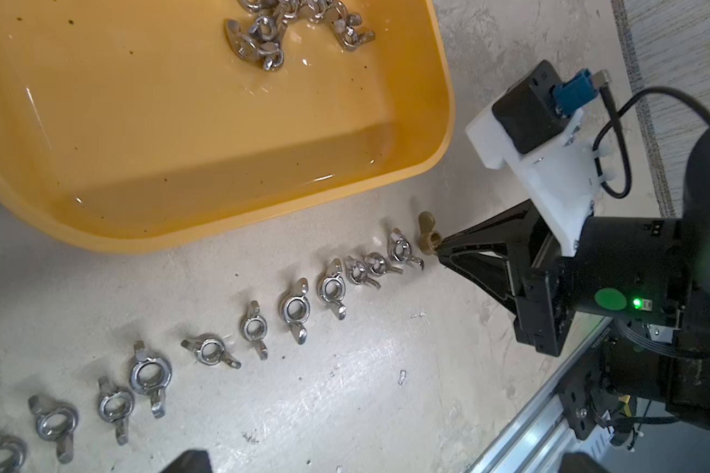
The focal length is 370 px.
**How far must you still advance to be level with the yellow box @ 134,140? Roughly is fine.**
Approximately 6 inches

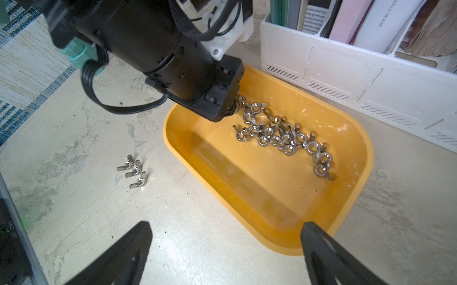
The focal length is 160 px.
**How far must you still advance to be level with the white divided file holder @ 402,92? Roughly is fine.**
Approximately 5 inches

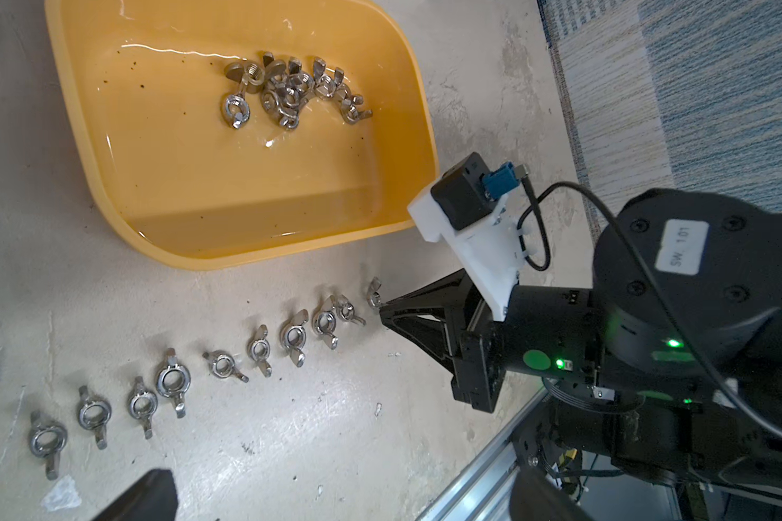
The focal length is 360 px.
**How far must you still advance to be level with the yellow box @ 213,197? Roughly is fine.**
Approximately 8 inches

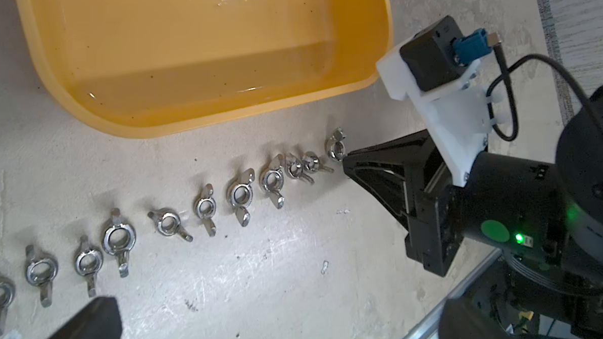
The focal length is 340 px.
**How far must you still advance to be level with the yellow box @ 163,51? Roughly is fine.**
Approximately 7 inches

